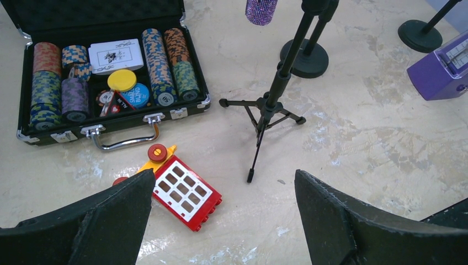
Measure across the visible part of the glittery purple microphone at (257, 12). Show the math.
True size: about 3.6 cm
Opposite edges: (245, 12), (274, 12)
Size in pixels = 274 - 245 = 29 px
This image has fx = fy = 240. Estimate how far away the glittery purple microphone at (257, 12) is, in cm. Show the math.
Depth = focal length * true size / size in pixels = 240 * 3.6 / 29 = 29.8 cm
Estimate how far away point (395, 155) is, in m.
0.452
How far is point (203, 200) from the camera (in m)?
0.341
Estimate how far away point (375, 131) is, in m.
0.474
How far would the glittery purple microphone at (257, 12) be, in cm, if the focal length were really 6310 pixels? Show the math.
Depth = focal length * true size / size in pixels = 6310 * 3.6 / 29 = 783.3 cm
